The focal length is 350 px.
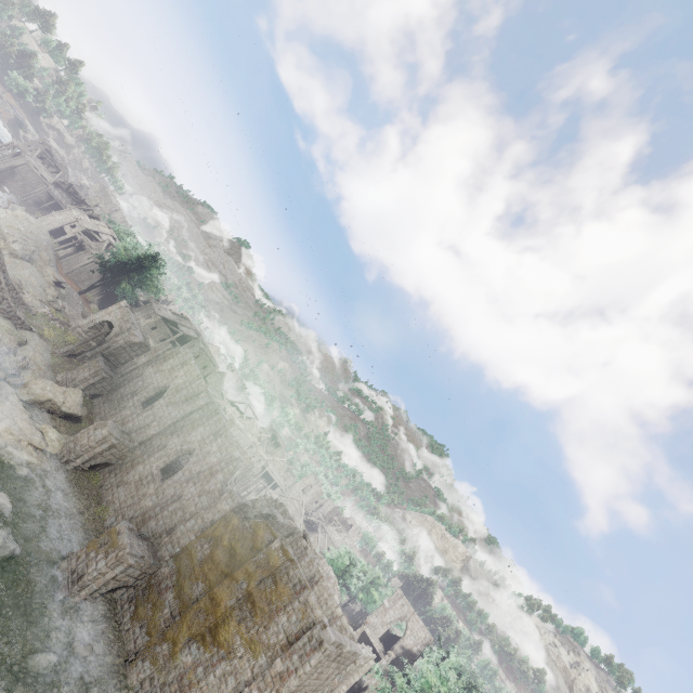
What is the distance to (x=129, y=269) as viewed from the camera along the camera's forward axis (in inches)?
2144

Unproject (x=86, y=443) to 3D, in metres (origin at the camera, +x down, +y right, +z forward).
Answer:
(7.10, -19.07, 25.38)

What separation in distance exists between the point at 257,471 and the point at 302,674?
194ft

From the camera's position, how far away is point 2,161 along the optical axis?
2766 inches

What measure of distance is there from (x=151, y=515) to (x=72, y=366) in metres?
19.6

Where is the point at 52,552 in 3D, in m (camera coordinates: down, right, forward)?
(11.63, -16.57, 19.53)

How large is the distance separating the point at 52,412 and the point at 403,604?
42.7 meters

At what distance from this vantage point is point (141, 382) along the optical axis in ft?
109

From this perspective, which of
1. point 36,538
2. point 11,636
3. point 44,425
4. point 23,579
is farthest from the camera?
point 44,425

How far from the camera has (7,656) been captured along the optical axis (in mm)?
14586

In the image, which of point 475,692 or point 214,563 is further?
point 475,692

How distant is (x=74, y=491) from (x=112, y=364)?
57.3ft

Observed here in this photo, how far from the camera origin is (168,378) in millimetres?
32938

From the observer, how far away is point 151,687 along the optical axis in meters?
17.4

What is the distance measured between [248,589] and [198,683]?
14.0 feet

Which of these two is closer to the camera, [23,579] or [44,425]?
[23,579]

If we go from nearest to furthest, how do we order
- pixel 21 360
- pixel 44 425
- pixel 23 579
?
pixel 23 579 → pixel 44 425 → pixel 21 360

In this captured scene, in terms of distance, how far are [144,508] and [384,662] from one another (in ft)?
97.6

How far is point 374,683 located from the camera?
37.5 meters

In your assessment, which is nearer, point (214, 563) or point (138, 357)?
point (214, 563)

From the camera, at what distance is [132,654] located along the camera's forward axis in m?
18.5

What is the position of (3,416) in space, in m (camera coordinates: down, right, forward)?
(4.54, -22.28, 22.53)

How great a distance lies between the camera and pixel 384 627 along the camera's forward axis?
135 ft
